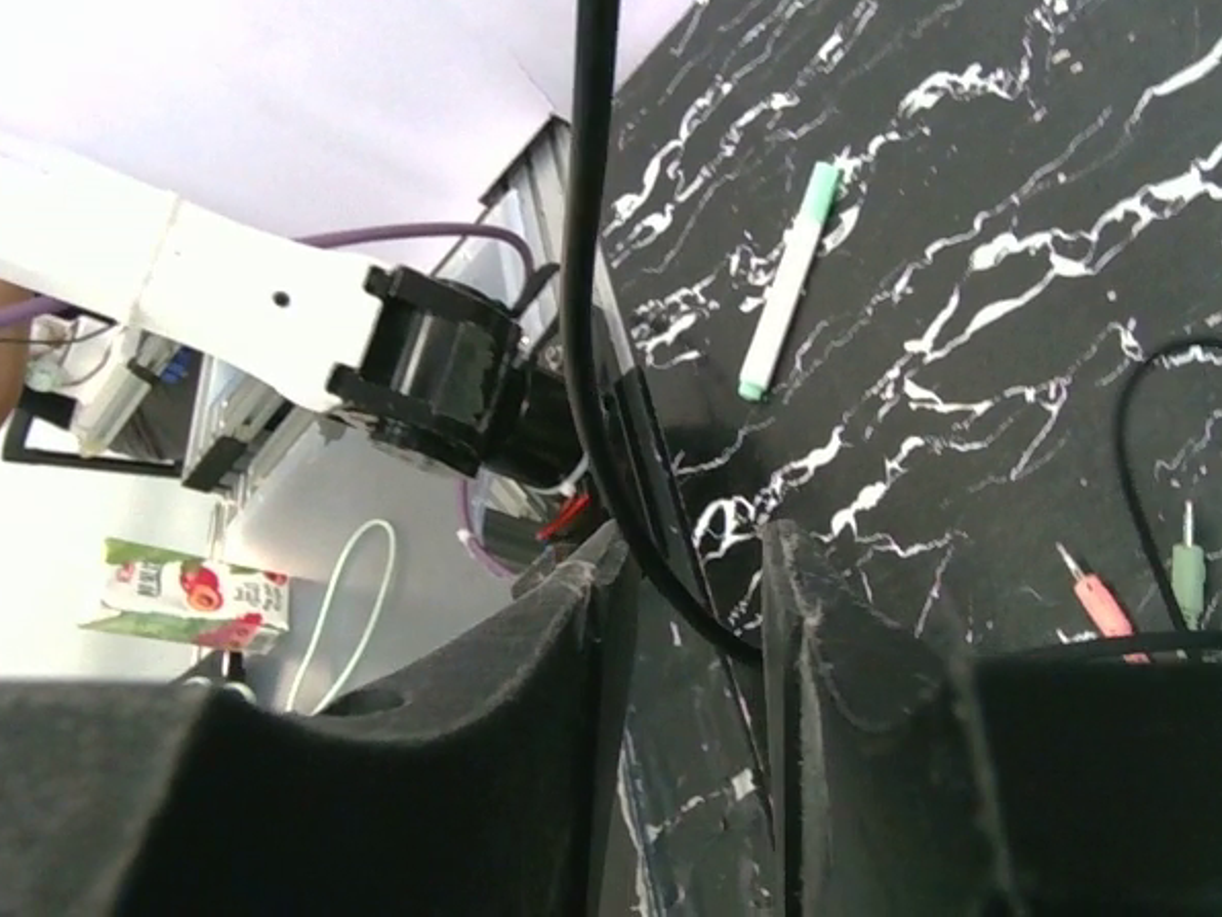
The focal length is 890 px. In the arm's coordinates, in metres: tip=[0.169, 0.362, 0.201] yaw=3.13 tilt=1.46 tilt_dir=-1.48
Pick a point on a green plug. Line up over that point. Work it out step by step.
Green plug: pixel (1190, 559)
Spot straight below the gripper: (1115, 725)
Offset right in the picture ≈ 0.035 m
Offset up in the picture ≈ 0.042 m
Picture right, in the arm's axes = (cos(yaw), sin(yaw)) = (cos(3.13), sin(3.13)) = (-1.000, 0.012)
Picture up, in the arm's axes = (-sin(yaw), cos(yaw)) = (-0.012, -1.000)
Move = offset right × picture right + offset up × picture up = 0.035 × (-1.000, 0.012) + 0.042 × (-0.012, -1.000) = (-0.036, -0.042) m
New position = tip + move = (0.169, 0.362) + (-0.036, -0.042) = (0.133, 0.320) m
Distance to move = √((-0.036)² + (-0.042)²) = 0.055 m
Lined up before the move (within 0.02 m)? 0.055 ≥ 0.02, so no
